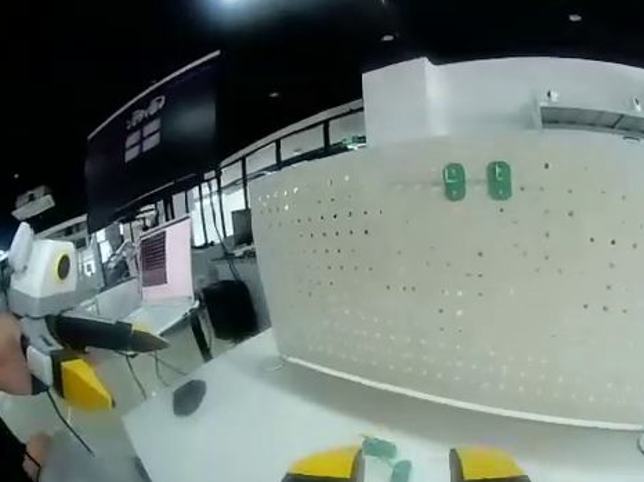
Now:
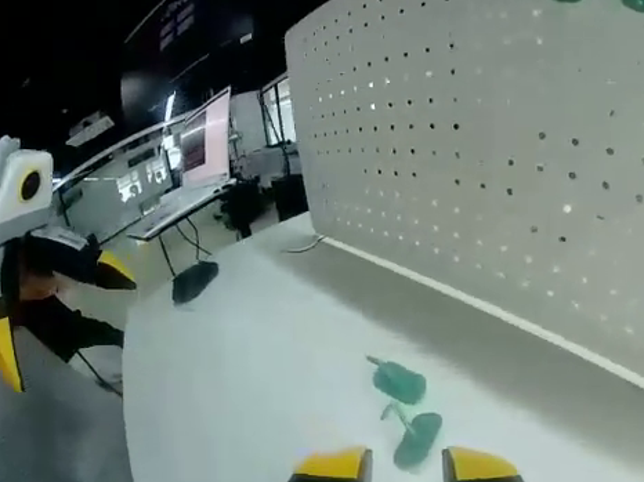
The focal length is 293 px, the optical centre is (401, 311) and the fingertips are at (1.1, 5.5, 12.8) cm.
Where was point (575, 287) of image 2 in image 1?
[492, 370]
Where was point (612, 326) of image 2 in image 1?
[529, 392]
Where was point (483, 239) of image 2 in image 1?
[422, 351]
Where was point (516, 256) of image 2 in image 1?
[446, 358]
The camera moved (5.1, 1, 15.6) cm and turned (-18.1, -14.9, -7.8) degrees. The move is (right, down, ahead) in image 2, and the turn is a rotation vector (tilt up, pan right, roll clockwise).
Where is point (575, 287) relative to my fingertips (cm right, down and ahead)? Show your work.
Same point in image 1: (492, 370)
Lens distortion: too large to triangulate
Estimated depth ≈ 20.8 cm
Right of the camera ≈ 14.1 cm
Down from the camera ≈ -1.9 cm
Offset = (right, down, depth) − fingertips = (14.1, -1.9, 20.8) − (1.1, 5.5, 12.8) = (13.0, -7.4, 8.0) cm
Would the fingertips close on that exact spot? no
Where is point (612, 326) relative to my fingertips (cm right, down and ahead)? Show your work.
Same point in image 1: (529, 392)
Lens distortion: too large to triangulate
Estimated depth ≈ 19.5 cm
Right of the camera ≈ 17.3 cm
Down from the camera ≈ 1.2 cm
Offset = (right, down, depth) − fingertips = (17.3, 1.2, 19.5) − (1.1, 5.5, 12.8) = (16.2, -4.3, 6.7) cm
Would the fingertips close on that exact spot? no
